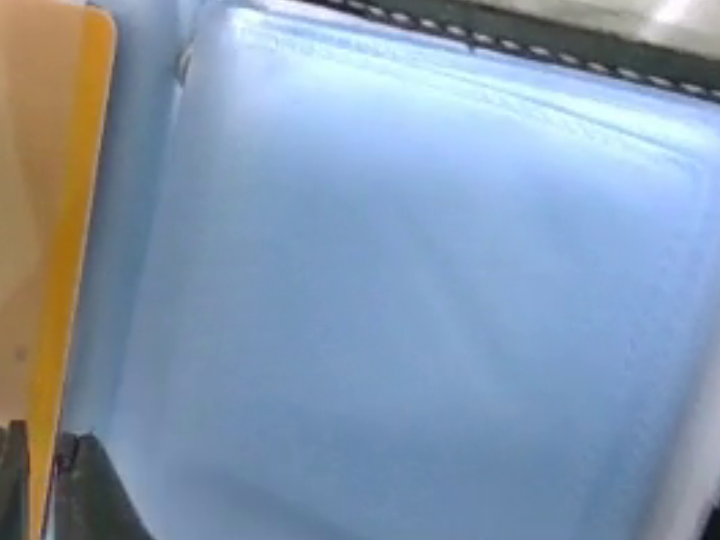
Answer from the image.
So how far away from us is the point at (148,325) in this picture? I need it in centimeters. 15.8 cm.
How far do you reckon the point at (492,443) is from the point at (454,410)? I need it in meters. 0.006 m.
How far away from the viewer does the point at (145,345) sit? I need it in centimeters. 16.0 cm.
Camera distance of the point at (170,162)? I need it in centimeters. 15.1 cm.
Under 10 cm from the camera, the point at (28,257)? No.
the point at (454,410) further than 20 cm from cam No.
